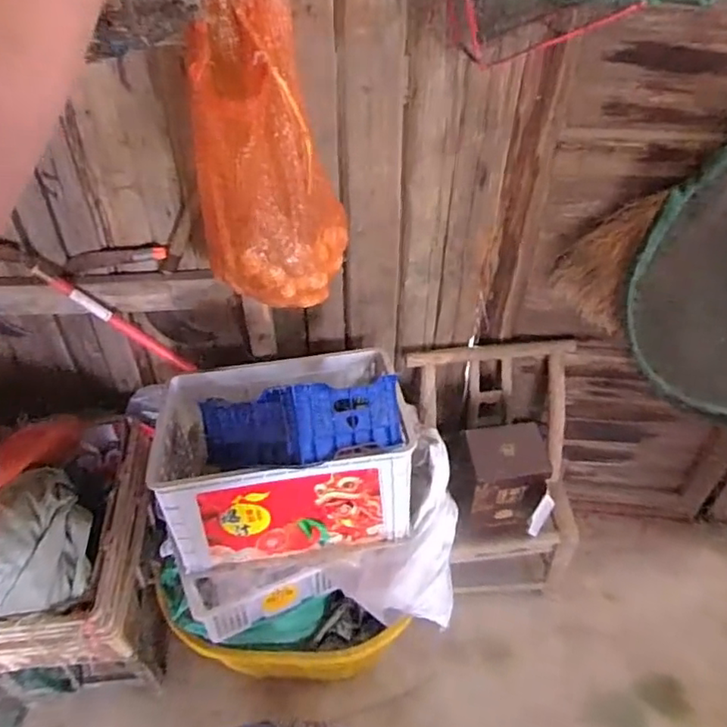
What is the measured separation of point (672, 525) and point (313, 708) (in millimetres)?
1150

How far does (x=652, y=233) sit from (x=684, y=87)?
257 mm

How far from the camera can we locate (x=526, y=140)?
43.47 inches

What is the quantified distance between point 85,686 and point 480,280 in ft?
4.249

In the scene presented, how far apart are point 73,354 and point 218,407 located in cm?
46.5

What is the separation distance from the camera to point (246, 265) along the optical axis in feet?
3.107

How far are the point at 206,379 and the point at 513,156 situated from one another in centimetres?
77.5

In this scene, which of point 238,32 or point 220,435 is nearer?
point 238,32

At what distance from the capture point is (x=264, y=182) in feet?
3.070

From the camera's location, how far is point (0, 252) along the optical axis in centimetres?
113.3

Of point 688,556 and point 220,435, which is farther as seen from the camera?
point 688,556

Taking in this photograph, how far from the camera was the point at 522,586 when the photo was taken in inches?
63.35

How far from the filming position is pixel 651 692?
146.7cm

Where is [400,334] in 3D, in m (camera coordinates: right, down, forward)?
(0.088, -0.068, 1.393)

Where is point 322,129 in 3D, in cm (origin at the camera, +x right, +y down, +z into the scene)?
(-7.3, -41.6, 105.6)

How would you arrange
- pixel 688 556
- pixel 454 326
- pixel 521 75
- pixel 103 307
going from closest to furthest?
1. pixel 521 75
2. pixel 103 307
3. pixel 454 326
4. pixel 688 556

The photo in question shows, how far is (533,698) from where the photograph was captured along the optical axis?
58.81 inches

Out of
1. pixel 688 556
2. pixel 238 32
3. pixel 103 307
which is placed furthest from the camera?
pixel 688 556

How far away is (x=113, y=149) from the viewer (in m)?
1.088

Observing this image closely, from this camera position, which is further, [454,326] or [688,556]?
[688,556]

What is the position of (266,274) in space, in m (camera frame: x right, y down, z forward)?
(-0.156, -0.144, 0.959)

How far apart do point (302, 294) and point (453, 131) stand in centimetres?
40.1

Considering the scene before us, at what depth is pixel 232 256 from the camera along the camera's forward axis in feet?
3.128
